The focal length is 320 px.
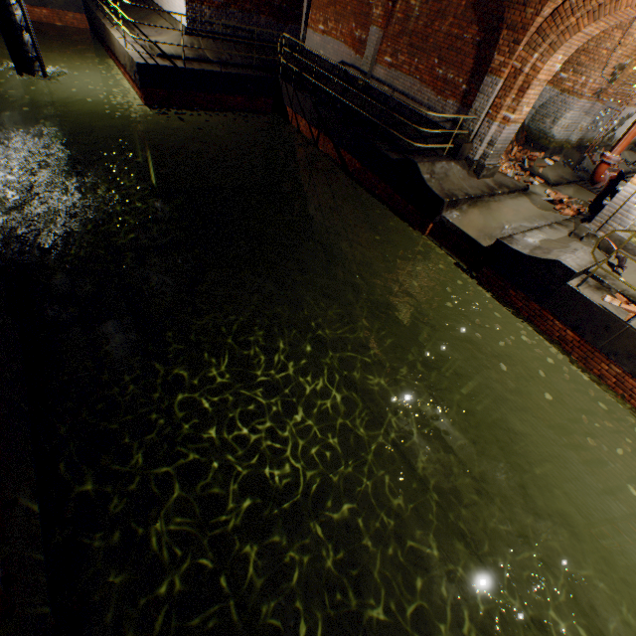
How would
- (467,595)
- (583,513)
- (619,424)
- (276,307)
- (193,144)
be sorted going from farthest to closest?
(193,144), (276,307), (583,513), (467,595), (619,424)

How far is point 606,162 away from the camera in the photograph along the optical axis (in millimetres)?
6957

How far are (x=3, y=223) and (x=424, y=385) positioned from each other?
1363 cm

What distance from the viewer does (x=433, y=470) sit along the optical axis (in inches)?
334

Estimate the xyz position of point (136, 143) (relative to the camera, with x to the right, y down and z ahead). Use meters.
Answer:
(-8.00, -7.69, 14.02)

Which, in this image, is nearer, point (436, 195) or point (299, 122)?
point (436, 195)

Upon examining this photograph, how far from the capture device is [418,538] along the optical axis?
24.9 ft

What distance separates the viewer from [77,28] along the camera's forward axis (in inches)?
605

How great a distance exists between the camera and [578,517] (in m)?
7.61

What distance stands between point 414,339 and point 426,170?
506cm

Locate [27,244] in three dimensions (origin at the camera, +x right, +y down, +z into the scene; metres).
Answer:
(-9.08, -2.28, 9.93)

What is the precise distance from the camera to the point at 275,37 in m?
13.3

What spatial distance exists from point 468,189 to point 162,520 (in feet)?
36.1

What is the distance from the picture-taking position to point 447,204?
27.1 feet

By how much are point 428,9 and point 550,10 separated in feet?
12.2

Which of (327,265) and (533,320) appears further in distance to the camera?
(327,265)

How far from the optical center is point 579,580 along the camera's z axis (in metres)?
7.18

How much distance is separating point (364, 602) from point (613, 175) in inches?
452

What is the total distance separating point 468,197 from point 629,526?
8.32 m

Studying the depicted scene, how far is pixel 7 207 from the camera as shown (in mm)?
10484

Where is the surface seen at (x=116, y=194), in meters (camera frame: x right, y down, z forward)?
(-8.49, -5.22, 13.41)

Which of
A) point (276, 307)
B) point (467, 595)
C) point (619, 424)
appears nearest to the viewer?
point (619, 424)

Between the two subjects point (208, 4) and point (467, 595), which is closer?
point (467, 595)
